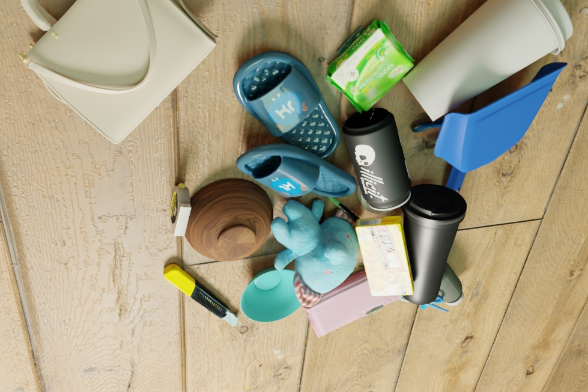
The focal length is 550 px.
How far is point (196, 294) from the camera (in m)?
0.94
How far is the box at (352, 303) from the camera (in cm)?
106.4
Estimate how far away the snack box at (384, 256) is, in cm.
93.6
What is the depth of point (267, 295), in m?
0.95
